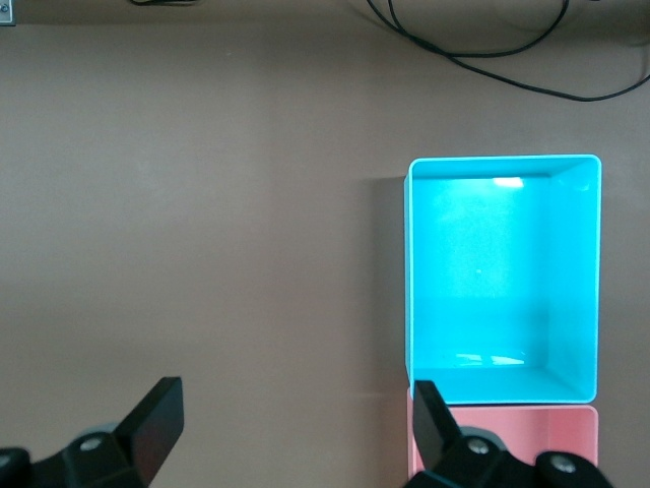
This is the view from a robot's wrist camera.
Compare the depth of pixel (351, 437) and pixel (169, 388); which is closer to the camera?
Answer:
Between pixel (351, 437) and pixel (169, 388), the lens is nearest to pixel (169, 388).
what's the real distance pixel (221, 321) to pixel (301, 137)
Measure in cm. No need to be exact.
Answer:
Taking depth into account, pixel (221, 321) and pixel (301, 137) are 31 centimeters apart.
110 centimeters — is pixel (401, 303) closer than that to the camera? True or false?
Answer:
True.
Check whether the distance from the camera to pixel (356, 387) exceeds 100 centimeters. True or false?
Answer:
False.
